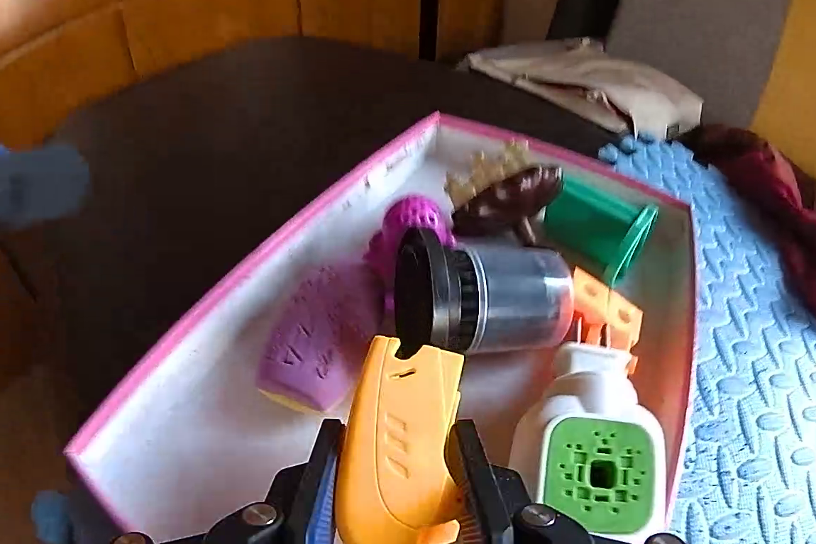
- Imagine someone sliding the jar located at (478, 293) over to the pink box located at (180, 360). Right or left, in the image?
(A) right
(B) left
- (B) left
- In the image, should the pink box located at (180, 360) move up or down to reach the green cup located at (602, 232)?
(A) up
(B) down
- (A) up
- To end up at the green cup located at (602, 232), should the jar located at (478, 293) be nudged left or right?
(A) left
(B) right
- (B) right
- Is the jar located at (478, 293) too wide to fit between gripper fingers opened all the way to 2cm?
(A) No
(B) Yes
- (B) Yes
